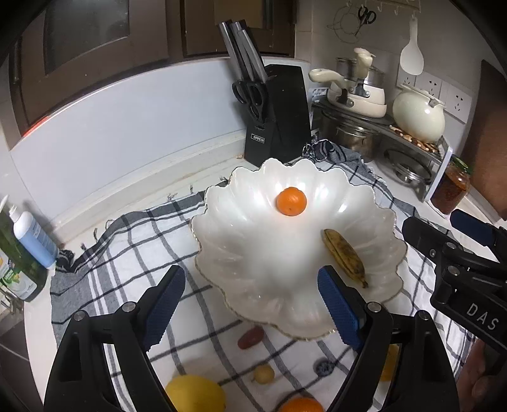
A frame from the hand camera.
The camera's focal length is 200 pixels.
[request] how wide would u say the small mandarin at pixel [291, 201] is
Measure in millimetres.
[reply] Approx. 47 millimeters.
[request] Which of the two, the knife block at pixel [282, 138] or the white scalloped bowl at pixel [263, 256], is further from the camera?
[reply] The knife block.
